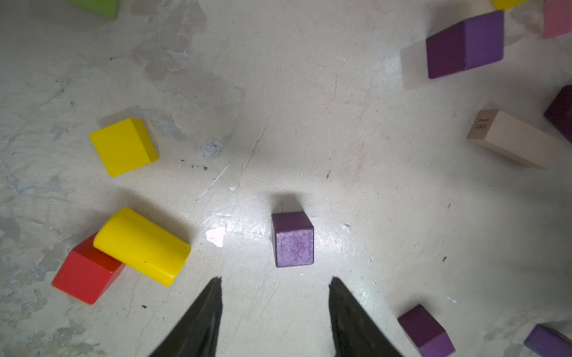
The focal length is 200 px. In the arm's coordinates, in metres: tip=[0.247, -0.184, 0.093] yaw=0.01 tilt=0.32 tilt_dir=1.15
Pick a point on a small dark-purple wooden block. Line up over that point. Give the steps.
Small dark-purple wooden block: pixel (293, 225)
Spot straight below the gripper: (264, 218)
Gap right in the picture ≈ 0.020 m
Gap up in the picture ≈ 0.003 m
Picture right, in the arm's axes = (cos(yaw), sin(yaw)) = (cos(0.01), sin(0.01)) = (1.000, 0.010)
Picture up, in the arm's axes = (-sin(yaw), cos(yaw)) = (-0.010, 1.000)
Move = gap right * picture right + gap up * picture up = 0.020 * (1.000, 0.010) + 0.003 * (-0.010, 1.000) = (0.020, 0.003) m
Goal = tip + move = (0.247, -0.184) + (0.020, 0.003) = (0.267, -0.181) m
Distance to move = sqrt(0.020^2 + 0.003^2) = 0.02022 m
Lined up to begin with (within 0.02 m)? 0.02022 >= 0.02, so no
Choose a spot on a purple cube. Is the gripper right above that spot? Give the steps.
Purple cube: pixel (467, 46)
Spot straight below the gripper: (264, 218)
Gap right in the picture ≈ 0.135 m
Gap up in the picture ≈ 0.119 m
Picture right, in the arm's axes = (cos(yaw), sin(yaw)) = (cos(0.01), sin(0.01)) = (1.000, 0.010)
Picture up, in the arm's axes = (-sin(yaw), cos(yaw)) = (-0.010, 1.000)
Move = gap right * picture right + gap up * picture up = 0.135 * (1.000, 0.010) + 0.119 * (-0.010, 1.000) = (0.134, 0.120) m
Goal = tip + move = (0.247, -0.184) + (0.134, 0.120) = (0.381, -0.064) m
Distance to move = sqrt(0.134^2 + 0.120^2) = 0.180 m
Lined up (within 0.02 m)? 0.180 >= 0.02, so no
